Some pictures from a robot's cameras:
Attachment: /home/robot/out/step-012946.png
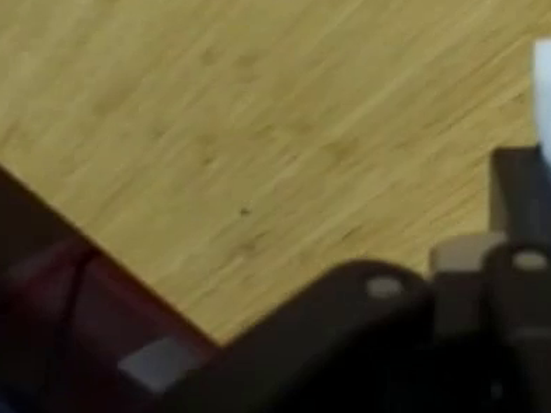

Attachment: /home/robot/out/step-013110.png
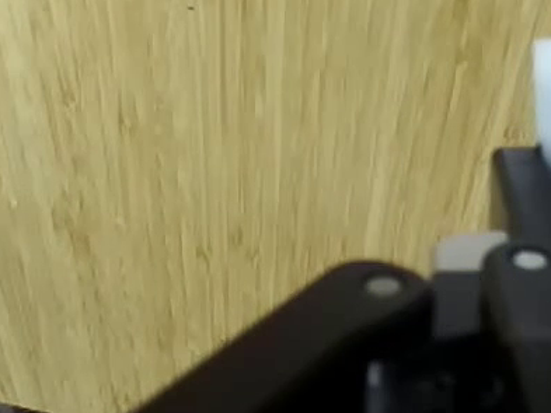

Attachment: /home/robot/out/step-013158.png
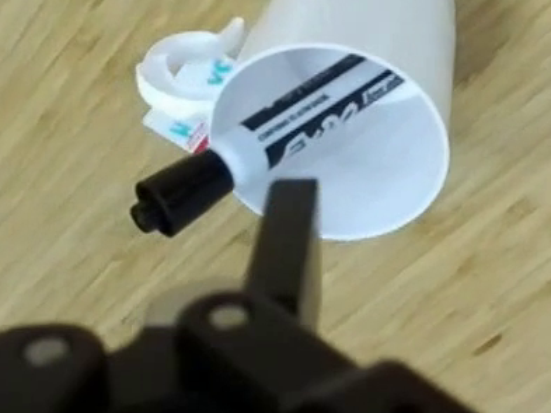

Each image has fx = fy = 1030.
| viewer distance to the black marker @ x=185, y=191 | 30cm. |
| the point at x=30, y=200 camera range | 47cm. |
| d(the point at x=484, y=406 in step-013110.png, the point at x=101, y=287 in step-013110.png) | 44cm. |
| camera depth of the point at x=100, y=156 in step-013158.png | 44cm. |
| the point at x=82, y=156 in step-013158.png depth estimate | 44cm. |
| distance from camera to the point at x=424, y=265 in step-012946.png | 61cm. |
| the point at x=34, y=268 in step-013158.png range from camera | 49cm. |
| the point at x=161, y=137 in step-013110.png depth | 44cm. |
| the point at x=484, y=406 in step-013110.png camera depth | 12cm. |
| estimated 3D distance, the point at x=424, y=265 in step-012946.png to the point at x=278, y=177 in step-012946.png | 10cm. |
